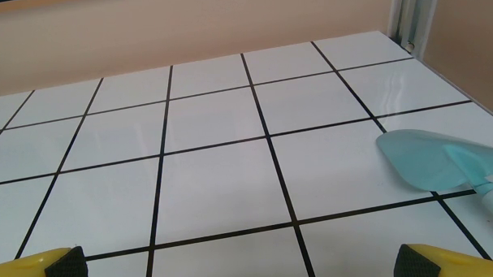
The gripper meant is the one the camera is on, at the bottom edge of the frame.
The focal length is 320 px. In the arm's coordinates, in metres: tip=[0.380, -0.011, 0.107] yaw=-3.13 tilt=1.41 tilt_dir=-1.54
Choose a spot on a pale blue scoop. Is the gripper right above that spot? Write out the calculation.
Pale blue scoop: at (436, 160)
Where the gripper would land: below the image
Gap right in the image ≈ 0.129 m
Gap up in the image ≈ 0.116 m
Image right, in the arm's axes = (cos(yaw), sin(yaw)) = (cos(-3.13), sin(-3.13)) = (-1.000, -0.012)
Image up, in the arm's axes = (-sin(yaw), cos(yaw)) = (0.012, -1.000)
Move = gap right × image right + gap up × image up = 0.129 × (-1.000, -0.012) + 0.116 × (0.012, -1.000) = (-0.128, -0.118) m
Goal = tip + move = (0.380, -0.011) + (-0.128, -0.118) = (0.252, -0.129) m
Distance to move = √((-0.128)² + (-0.118)²) = 0.174 m
Lined up (within 0.02 m)? 0.174 ≥ 0.02, so no
